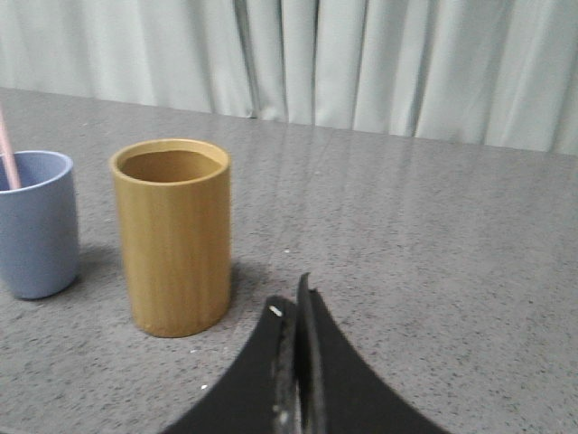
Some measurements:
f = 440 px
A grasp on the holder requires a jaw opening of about 3 in.
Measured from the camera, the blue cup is 13 in away.
